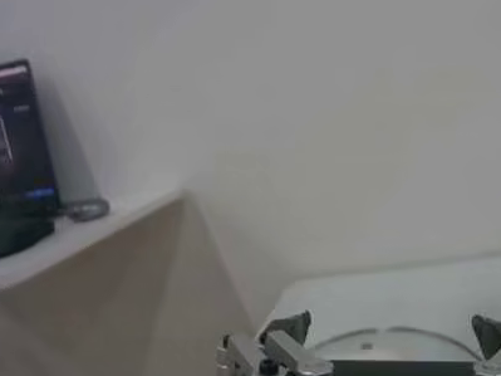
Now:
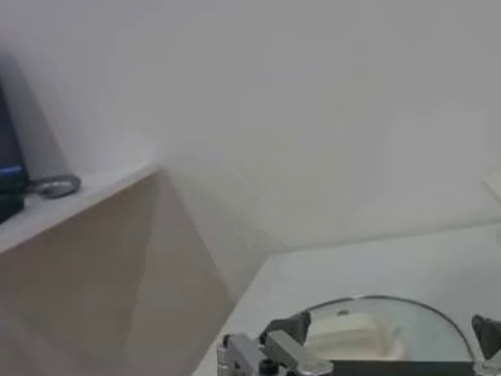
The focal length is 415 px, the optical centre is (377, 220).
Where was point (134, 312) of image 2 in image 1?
[154, 335]
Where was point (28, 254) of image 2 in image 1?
[54, 274]
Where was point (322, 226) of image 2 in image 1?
[344, 253]
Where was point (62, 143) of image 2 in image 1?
[92, 167]
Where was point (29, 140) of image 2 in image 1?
[62, 163]
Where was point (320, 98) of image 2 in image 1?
[346, 125]
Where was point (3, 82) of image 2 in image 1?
[42, 108]
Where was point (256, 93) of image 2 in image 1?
[283, 120]
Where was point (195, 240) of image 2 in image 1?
[217, 264]
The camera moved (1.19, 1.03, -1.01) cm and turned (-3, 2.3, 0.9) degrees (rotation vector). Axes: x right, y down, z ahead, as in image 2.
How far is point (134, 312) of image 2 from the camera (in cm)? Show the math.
In image 1: (154, 335)
Lens distortion: small
Without the rotation = (154, 335) rotated by (3, -2.3, -0.9) degrees = (137, 318)
Shift in y = 318 - 312 = 6 px, too small to triangulate
Depth by eye ≈ 89.0 cm
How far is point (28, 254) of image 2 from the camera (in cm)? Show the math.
In image 1: (54, 274)
Lens distortion: too large to triangulate
Depth by eye ≈ 86.1 cm
